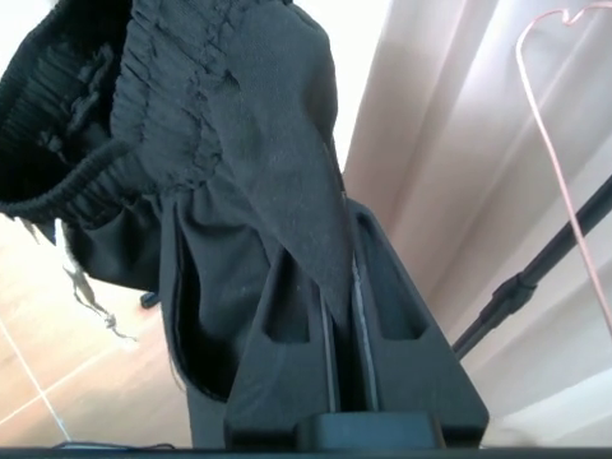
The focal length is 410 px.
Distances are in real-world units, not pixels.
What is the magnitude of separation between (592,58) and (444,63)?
228mm

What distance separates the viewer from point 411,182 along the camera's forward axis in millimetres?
844

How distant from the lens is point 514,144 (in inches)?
27.19

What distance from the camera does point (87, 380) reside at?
1.108m

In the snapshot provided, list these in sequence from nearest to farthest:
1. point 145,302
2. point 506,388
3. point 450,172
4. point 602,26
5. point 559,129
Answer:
point 602,26 → point 559,129 → point 450,172 → point 506,388 → point 145,302

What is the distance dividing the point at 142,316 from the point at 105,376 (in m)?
0.197

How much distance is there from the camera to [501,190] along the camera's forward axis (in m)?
0.752

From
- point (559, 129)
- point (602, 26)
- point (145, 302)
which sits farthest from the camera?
point (145, 302)

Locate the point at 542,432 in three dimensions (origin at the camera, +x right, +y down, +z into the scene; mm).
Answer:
(541, 467, 953)

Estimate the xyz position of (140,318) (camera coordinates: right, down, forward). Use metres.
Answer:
(-0.511, 0.271, 1.246)

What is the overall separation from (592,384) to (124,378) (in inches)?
43.33

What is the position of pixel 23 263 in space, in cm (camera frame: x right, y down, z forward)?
(-92.2, 11.0, 130.1)

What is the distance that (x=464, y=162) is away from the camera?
0.738m

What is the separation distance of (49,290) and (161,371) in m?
0.459

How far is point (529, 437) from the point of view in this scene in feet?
3.259

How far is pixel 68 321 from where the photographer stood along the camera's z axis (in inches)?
47.38

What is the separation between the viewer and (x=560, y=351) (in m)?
0.801

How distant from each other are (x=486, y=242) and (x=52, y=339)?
3.866 ft

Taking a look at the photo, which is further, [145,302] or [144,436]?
[145,302]

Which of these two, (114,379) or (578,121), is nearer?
(578,121)

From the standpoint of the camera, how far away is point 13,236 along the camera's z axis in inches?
53.45

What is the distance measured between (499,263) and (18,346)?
4.133ft

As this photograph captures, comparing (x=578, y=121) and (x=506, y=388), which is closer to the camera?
(x=578, y=121)
